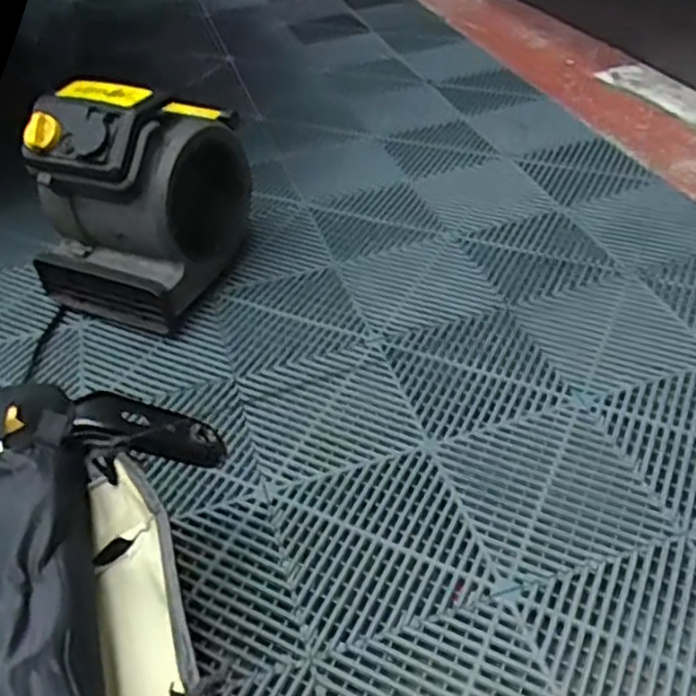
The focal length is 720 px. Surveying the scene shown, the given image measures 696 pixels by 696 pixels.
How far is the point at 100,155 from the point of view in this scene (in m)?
0.855

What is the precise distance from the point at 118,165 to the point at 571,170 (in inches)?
29.00

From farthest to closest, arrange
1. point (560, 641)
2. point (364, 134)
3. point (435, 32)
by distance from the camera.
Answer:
point (435, 32), point (364, 134), point (560, 641)

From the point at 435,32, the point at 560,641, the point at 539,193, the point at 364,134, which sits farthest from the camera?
the point at 435,32

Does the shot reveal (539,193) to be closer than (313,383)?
No

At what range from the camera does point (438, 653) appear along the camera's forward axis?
656 millimetres

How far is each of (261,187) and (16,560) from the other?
0.896m

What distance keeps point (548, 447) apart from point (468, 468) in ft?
0.321

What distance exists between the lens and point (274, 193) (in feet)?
4.081

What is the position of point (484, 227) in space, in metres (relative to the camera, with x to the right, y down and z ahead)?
(0.214, -0.188, 1.116)

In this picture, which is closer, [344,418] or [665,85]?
[344,418]

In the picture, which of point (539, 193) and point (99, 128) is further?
point (539, 193)

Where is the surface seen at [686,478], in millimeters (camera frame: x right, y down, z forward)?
(363, 140, 770)

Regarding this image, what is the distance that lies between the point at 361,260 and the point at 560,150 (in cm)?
44.5

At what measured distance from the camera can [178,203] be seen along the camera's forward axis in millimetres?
940

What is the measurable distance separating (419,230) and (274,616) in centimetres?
64.6

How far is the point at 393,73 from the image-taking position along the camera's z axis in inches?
60.62

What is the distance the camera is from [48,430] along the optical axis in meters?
0.582

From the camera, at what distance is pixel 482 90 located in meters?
1.422

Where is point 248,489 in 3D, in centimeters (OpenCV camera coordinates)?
(-11.1, 15.8, 80.4)

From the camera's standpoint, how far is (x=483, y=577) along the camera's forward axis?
706mm

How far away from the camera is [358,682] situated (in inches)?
25.28

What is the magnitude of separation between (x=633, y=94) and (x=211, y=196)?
88.3 centimetres
